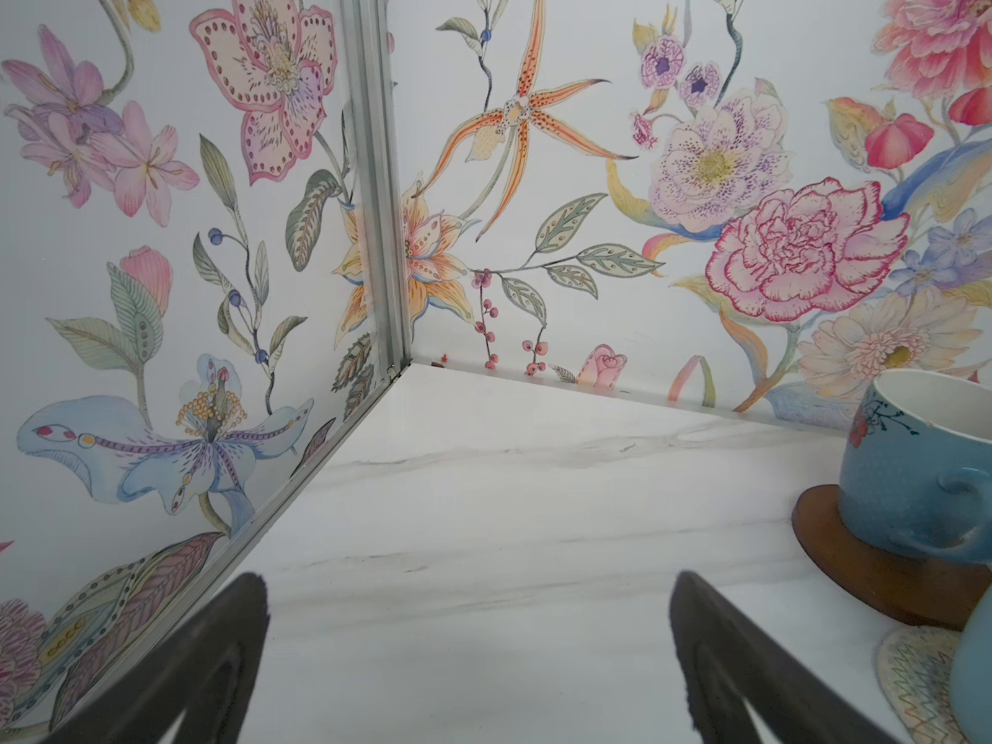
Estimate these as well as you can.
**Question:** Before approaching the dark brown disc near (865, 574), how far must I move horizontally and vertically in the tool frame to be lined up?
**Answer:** right 26.4 cm, then down 15.5 cm

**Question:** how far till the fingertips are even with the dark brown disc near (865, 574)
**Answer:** about 12.5 cm

